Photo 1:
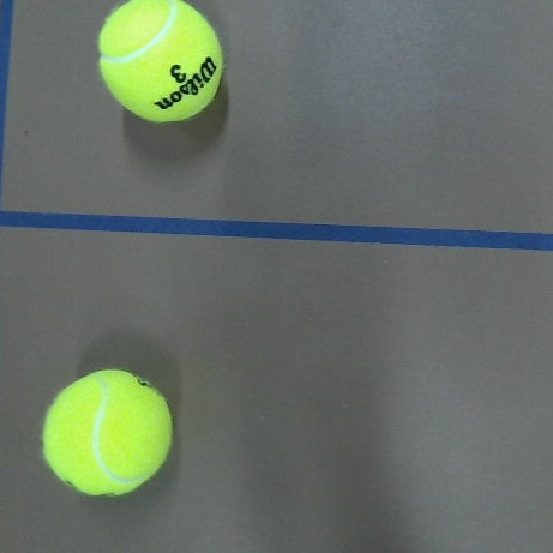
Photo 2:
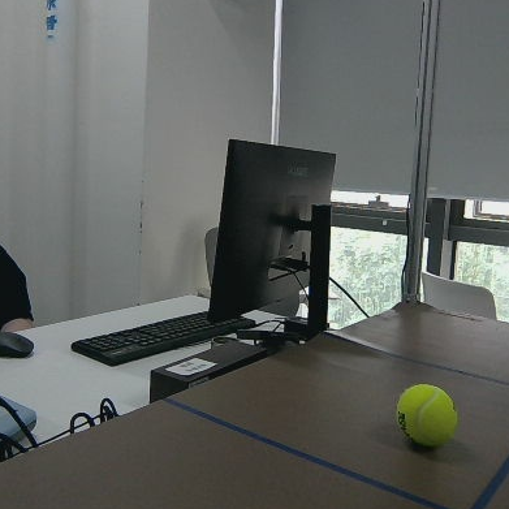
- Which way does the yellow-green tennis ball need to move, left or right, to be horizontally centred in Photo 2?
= left
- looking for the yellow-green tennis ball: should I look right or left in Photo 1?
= left
